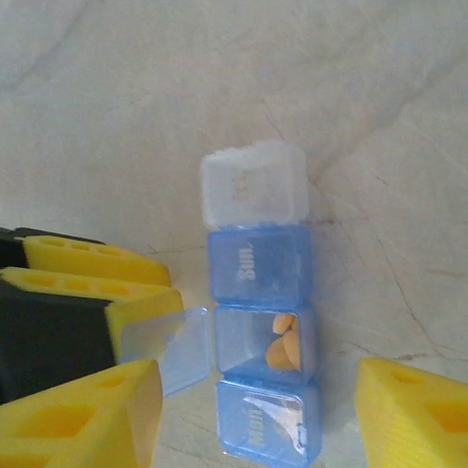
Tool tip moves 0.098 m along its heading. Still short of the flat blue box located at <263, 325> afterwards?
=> nope
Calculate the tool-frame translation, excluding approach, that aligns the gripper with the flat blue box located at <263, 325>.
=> right 0.004 m, down 0.029 m
